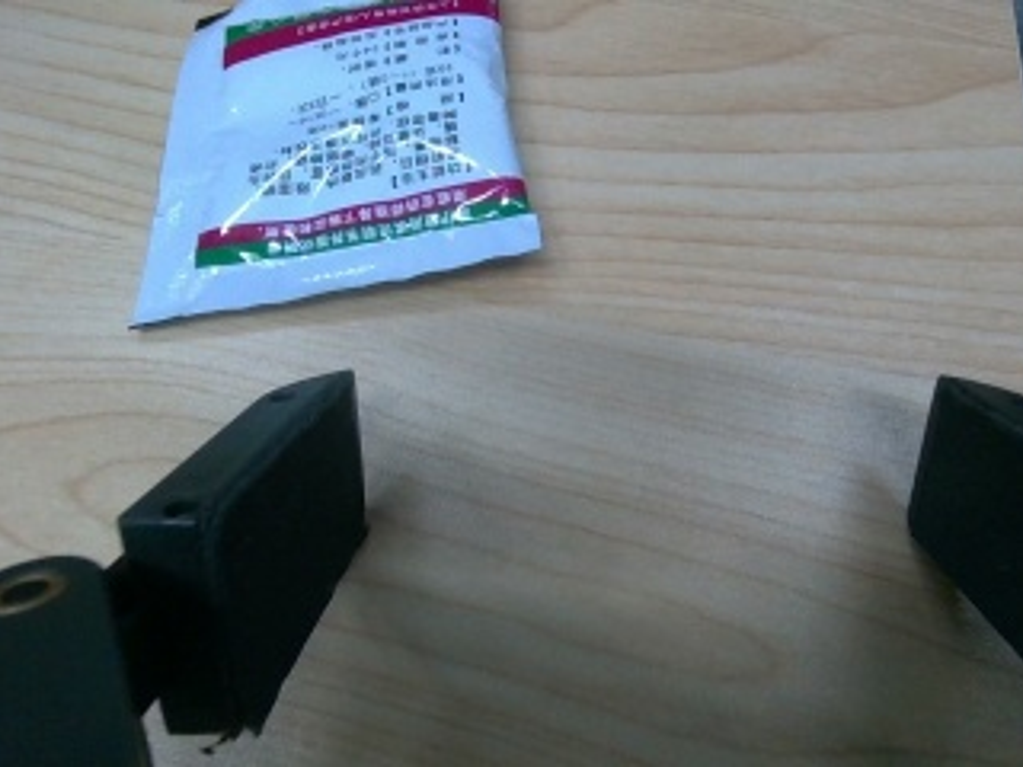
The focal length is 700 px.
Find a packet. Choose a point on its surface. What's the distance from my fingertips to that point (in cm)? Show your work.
Where the fingertips would meet: at (622, 423), depth: about 11.2 cm
Packet: at (340, 177), depth: about 12.3 cm
Ahead = object depth - fingertip depth = 12.3 - 11.2 = 1.1 cm
Right of the fingertips: about -4.9 cm
Down from the fingertips: about -4.3 cm
Straight-line distance = sqrt(ahead^2 + right^2 + down^2) = sqrt(1.1^2 + (-4.9)^2 + (-4.3)^2) = 6.6 cm
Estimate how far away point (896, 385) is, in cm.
11.0
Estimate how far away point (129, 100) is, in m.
0.14
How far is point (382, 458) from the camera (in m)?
0.11
